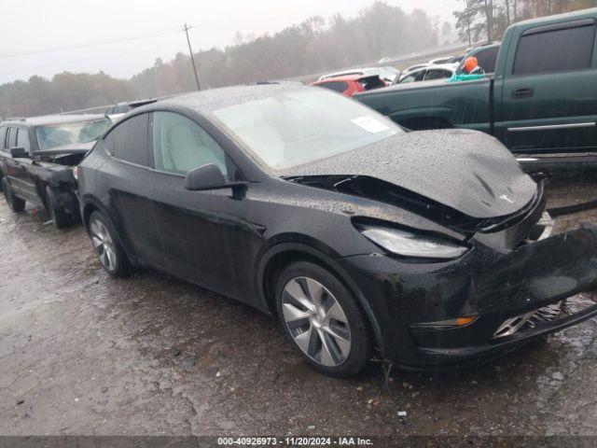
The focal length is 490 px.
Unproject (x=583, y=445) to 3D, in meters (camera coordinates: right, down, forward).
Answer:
(1.25, 0.97, 2.16)

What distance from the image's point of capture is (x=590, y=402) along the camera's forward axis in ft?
7.83

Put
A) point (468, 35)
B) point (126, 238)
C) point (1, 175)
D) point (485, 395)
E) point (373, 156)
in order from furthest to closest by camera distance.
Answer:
1. point (468, 35)
2. point (1, 175)
3. point (126, 238)
4. point (373, 156)
5. point (485, 395)

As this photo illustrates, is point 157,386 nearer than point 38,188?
Yes

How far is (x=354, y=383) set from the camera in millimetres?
2801

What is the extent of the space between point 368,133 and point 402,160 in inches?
32.5

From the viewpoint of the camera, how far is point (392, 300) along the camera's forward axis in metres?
2.38

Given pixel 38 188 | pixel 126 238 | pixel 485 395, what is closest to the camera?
pixel 485 395

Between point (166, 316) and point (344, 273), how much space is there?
2130mm

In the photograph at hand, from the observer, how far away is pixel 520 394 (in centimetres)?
252

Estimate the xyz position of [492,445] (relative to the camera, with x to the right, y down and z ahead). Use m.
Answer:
(0.88, 1.01, 2.23)

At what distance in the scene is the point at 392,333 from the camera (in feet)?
8.05

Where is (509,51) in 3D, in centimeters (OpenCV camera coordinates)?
(243, -198, 565)

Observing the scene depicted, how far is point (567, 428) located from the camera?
226 cm

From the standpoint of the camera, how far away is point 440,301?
2.32m

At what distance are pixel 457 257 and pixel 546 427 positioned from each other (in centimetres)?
88

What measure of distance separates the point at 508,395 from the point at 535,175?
5.19 ft

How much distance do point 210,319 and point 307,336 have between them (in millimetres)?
1237

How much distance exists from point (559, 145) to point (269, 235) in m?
4.05

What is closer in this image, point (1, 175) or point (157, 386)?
point (157, 386)

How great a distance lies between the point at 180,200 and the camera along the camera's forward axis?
11.7 ft

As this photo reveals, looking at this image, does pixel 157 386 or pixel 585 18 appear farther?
pixel 585 18

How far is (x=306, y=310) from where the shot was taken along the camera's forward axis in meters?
2.84
